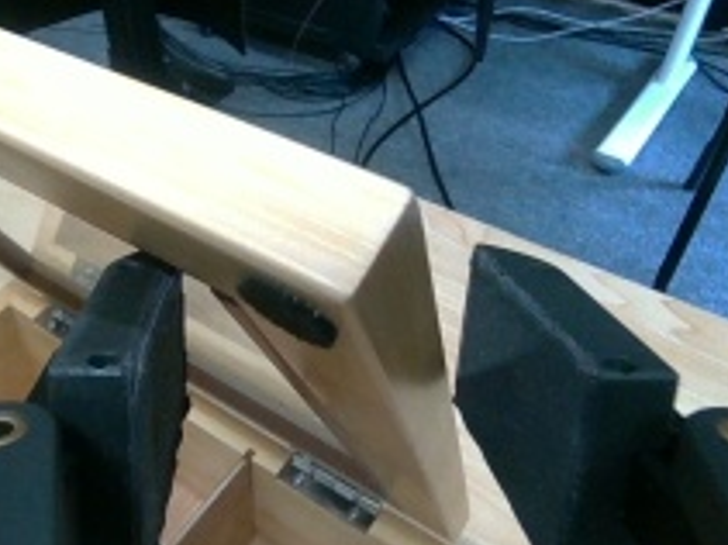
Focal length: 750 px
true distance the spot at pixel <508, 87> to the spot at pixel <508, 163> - 0.29 m.
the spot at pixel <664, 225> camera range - 1.48 m.
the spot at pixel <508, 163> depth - 1.59 m.
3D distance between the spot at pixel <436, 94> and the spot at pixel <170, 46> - 0.62 m.
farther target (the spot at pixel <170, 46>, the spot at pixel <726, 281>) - The spot at pixel <170, 46>.
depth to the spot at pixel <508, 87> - 1.80 m.
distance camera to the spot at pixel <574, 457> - 0.08 m.
